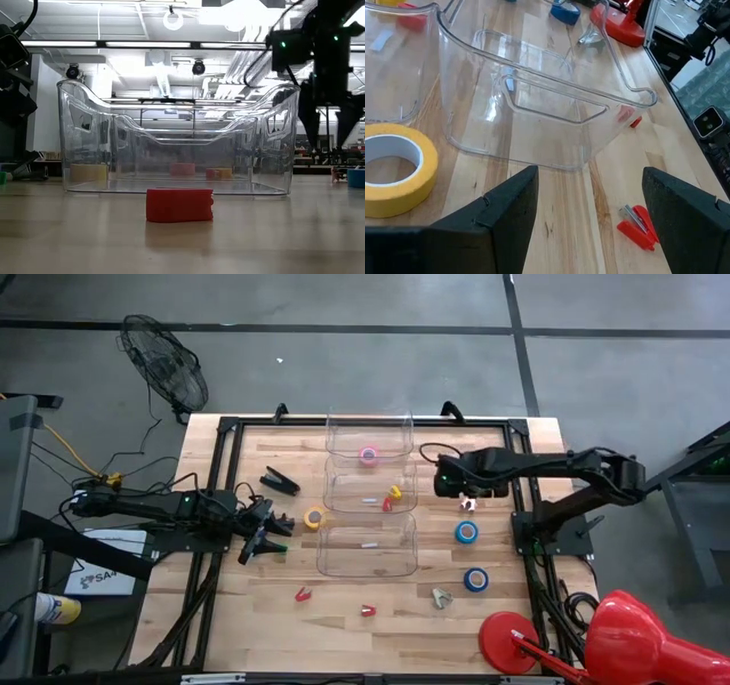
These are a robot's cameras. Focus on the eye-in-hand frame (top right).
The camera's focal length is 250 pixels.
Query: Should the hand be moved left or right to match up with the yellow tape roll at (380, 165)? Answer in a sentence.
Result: With the gripper as reference, the yellow tape roll at (380, 165) sits to the left.
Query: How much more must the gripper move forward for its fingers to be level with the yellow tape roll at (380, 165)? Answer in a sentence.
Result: Ignoring sideways offset, the yellow tape roll at (380, 165) is ahead of the fingertips along the approach axis by 7.1 cm.
